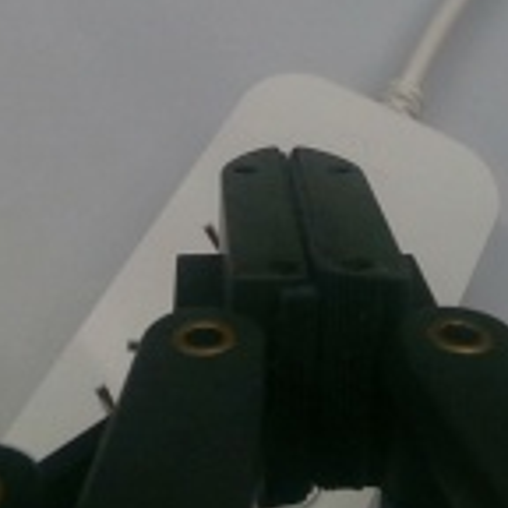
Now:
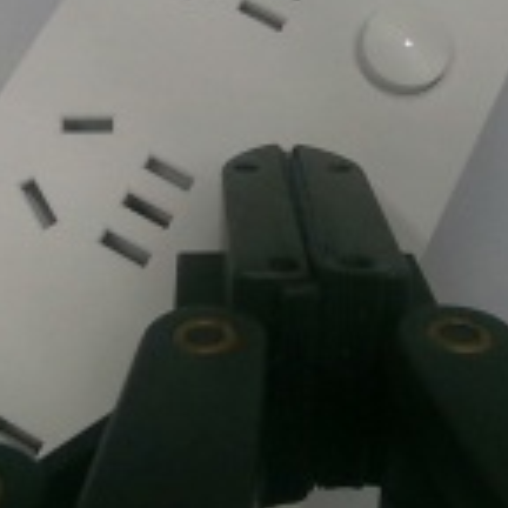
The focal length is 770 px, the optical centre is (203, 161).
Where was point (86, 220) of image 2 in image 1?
hidden
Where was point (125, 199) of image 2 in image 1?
hidden
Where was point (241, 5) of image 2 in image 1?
hidden
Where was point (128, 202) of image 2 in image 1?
hidden
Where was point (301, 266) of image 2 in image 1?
on the gripper
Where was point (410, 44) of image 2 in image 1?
hidden
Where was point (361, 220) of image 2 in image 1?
on the gripper
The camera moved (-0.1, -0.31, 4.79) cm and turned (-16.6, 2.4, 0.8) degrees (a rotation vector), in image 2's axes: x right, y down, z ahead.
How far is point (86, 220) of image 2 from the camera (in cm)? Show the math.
Same point in image 1: hidden, so can't triangulate
Estimated depth ≈ 11.1 cm
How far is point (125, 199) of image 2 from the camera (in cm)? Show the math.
Same point in image 1: hidden, so can't triangulate
Estimated depth ≈ 11.2 cm
